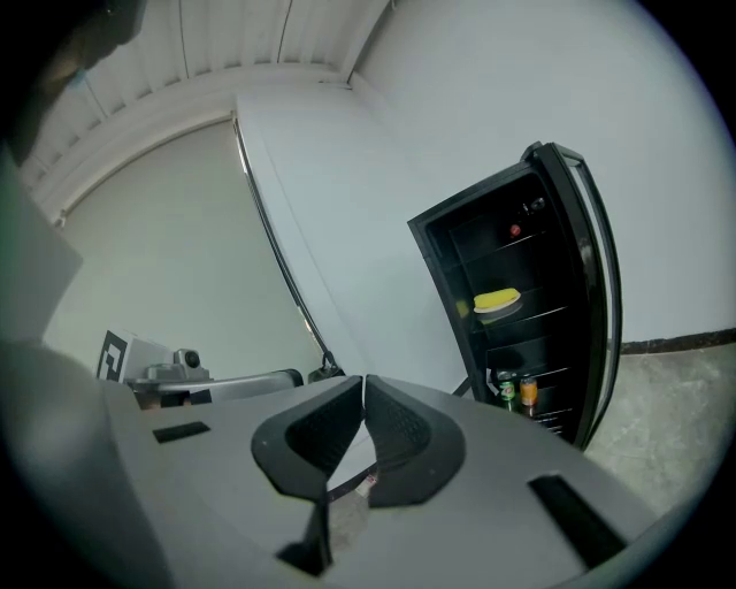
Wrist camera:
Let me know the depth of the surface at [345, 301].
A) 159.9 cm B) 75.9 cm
B
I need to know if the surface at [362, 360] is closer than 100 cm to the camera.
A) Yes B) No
A
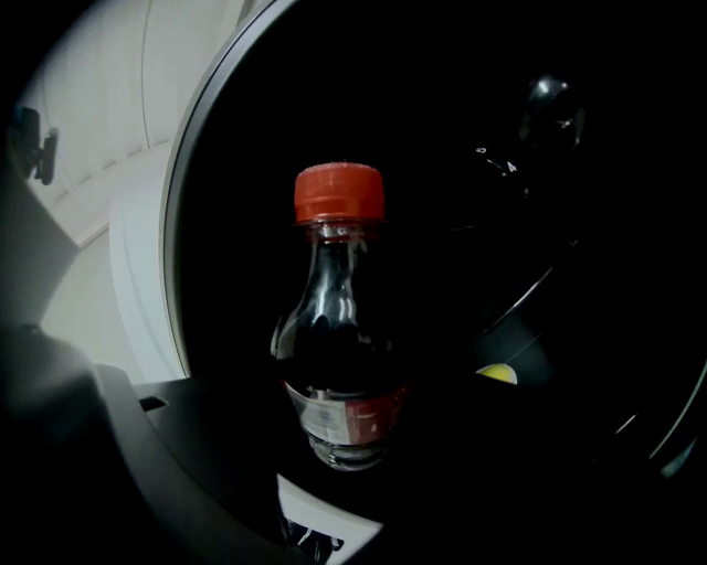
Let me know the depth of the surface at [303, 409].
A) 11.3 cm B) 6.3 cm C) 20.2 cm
B
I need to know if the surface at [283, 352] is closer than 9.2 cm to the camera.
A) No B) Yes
B
